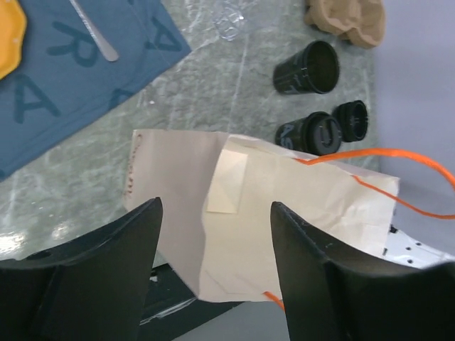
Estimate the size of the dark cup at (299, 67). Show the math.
True size ~ 11.3 cm
Opposite edges: (275, 68), (338, 66)
Size in the image = sqrt((338 - 275)**2 + (68 - 66)**2) = 63 px
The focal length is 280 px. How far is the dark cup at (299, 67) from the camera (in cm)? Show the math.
Depth = focal length * true size / size in the image = 280 * 11.3 / 63 = 50.2 cm
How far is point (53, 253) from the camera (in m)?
0.076
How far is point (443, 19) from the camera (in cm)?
60.3
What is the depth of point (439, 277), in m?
0.036
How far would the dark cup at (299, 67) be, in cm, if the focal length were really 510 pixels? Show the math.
Depth = focal length * true size / size in the image = 510 * 11.3 / 63 = 91.5 cm
